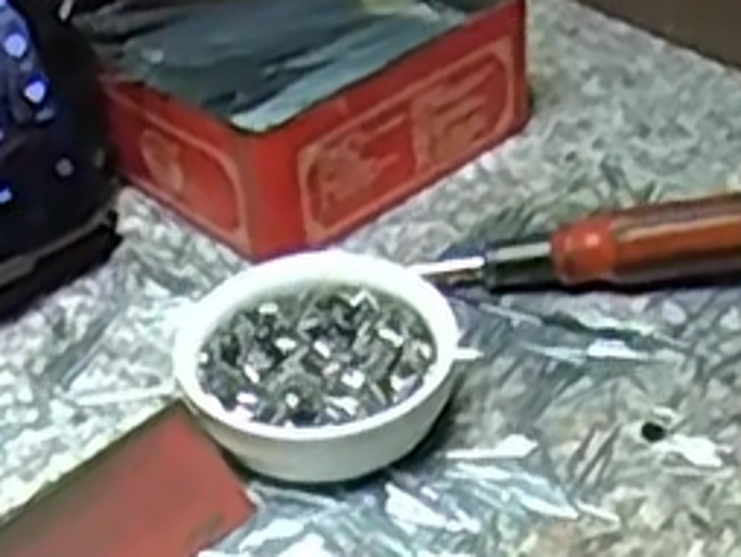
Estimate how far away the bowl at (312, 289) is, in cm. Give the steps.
Edges: (171, 362), (459, 362)
Actual span ≈ 7.7 cm
Span in the image = 459 - 171 = 288 px
Focal length ≈ 1690 px
Depth = focal length * actual span / span in the image = 1690 * 7.7 / 288 = 45.2 cm
